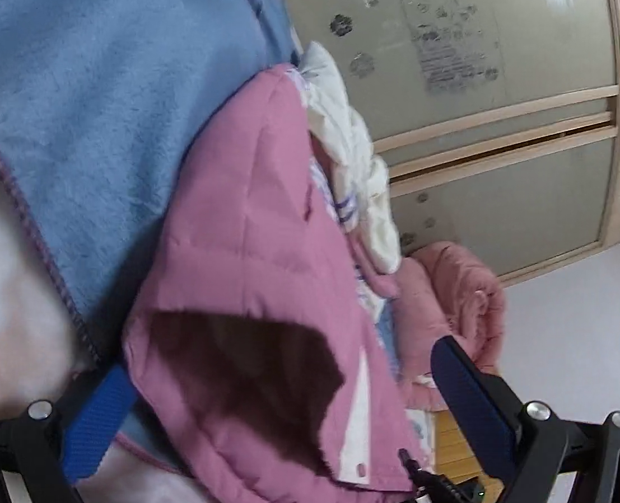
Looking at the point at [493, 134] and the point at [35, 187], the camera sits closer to the point at [35, 187].
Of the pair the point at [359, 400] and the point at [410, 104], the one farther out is the point at [410, 104].
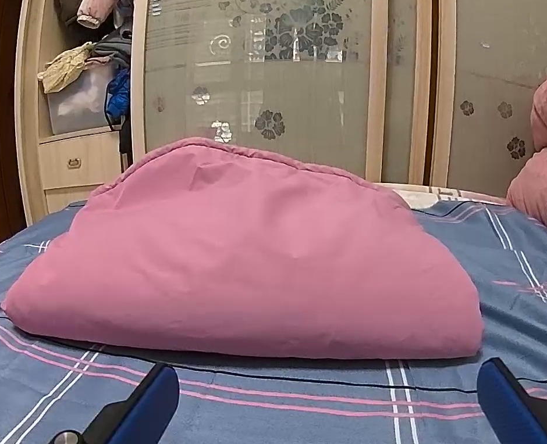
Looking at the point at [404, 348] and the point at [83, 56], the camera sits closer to the point at [404, 348].
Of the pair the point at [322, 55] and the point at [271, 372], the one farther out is the point at [322, 55].
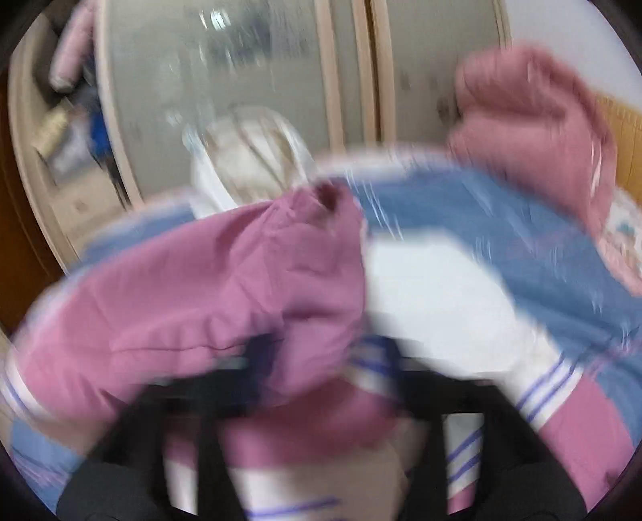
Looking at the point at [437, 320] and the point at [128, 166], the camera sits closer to the point at [437, 320].
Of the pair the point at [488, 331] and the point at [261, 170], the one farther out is the point at [261, 170].
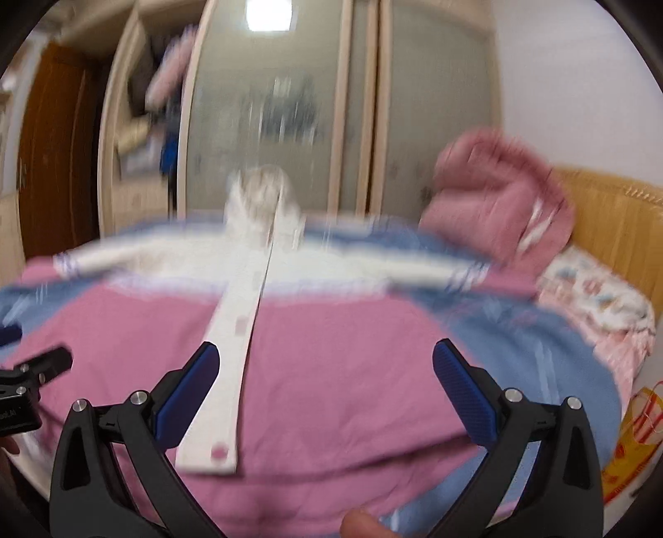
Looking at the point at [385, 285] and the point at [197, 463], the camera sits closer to the point at [197, 463].
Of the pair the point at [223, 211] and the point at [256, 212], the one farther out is the point at [223, 211].
